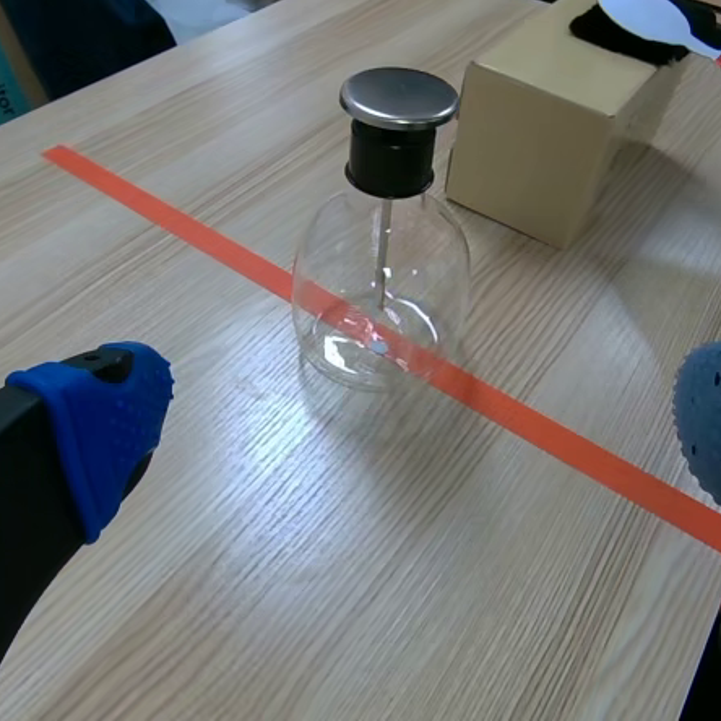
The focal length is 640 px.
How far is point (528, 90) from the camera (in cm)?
37.7
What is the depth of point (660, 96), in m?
0.448
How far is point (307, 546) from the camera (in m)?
0.292
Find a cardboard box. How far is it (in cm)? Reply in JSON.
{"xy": [551, 104], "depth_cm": 37.4}
